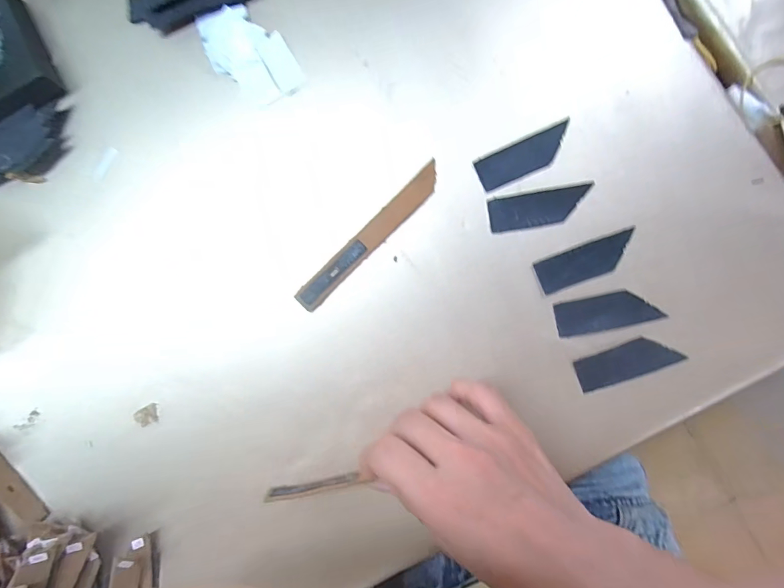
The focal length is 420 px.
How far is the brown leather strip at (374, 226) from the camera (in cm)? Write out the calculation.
Edges: (301, 305), (436, 172)
Physical span ~ 12.6 cm
Span in the image = sqrt((436 - 301)**2 + (305 - 172)**2) = 190 px
Depth = focal length * physical span / span in the image = 420 * 12.6 / 190 = 27.9 cm
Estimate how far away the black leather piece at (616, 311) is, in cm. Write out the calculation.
Edges: (557, 328), (657, 307)
Physical span ~ 6.5 cm
Span in the image = sqrt((657 - 557)**2 + (328 - 307)**2) = 102 px
Depth = focal length * physical span / span in the image = 420 * 6.5 / 102 = 26.8 cm
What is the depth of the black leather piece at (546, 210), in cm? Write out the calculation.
Edges: (487, 203), (593, 185)
Physical span ~ 6.9 cm
Span in the image = sqrt((593 - 487)**2 + (203 - 185)**2) = 108 px
Depth = focal length * physical span / span in the image = 420 * 6.9 / 108 = 26.8 cm
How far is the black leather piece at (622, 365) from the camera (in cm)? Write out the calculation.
Edges: (581, 389), (684, 355)
Physical span ~ 6.8 cm
Span in the image = sqrt((684 - 581)**2 + (389 - 355)**2) = 108 px
Depth = focal length * physical span / span in the image = 420 * 6.8 / 108 = 26.4 cm
